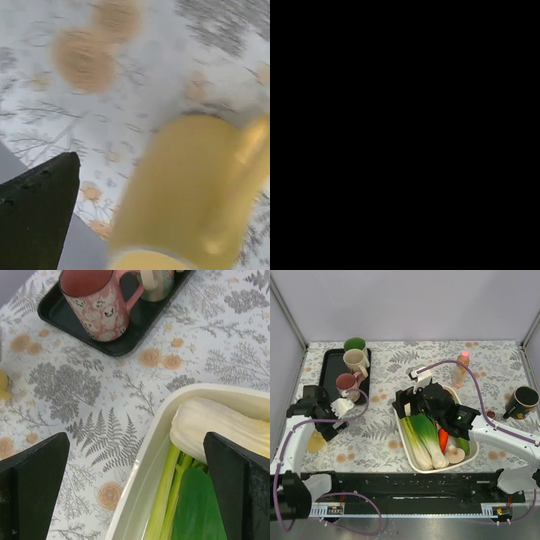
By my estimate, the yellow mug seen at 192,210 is 18.8 cm from the camera.
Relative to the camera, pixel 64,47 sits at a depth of 26.1 cm.
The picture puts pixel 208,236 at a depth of 17.9 cm.
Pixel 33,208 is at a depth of 11.4 cm.
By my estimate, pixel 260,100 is 22.8 cm from the camera.
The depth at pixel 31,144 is 32.3 cm.
